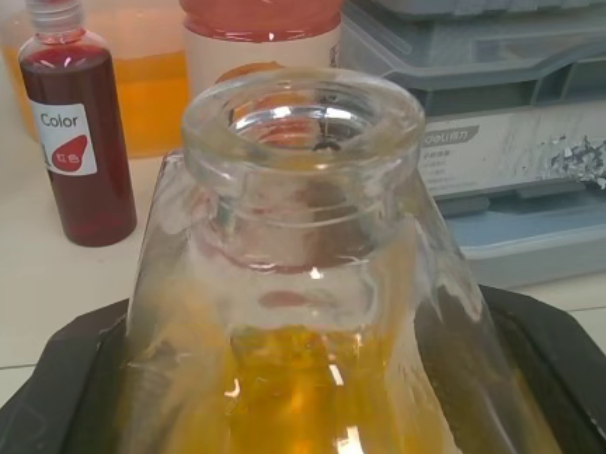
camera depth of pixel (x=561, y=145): 242 mm.
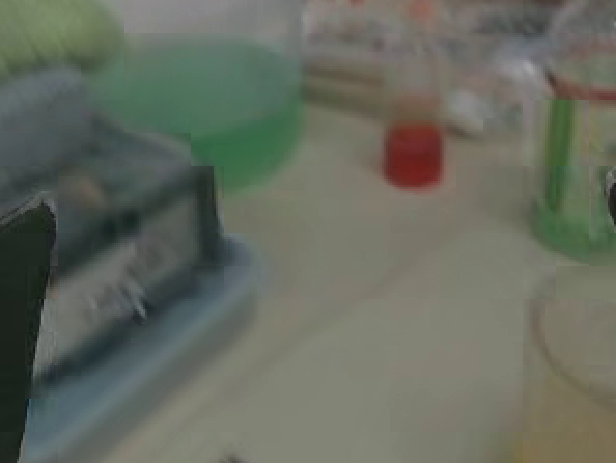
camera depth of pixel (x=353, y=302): 447 mm.
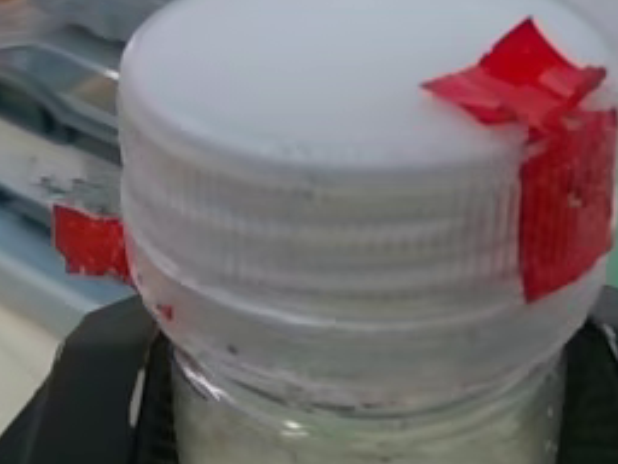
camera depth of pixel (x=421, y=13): 76 mm.
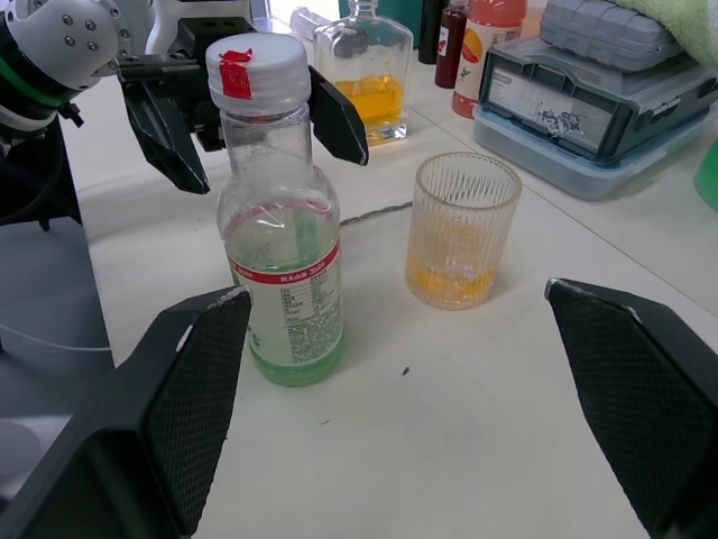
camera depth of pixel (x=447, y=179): 314 mm.
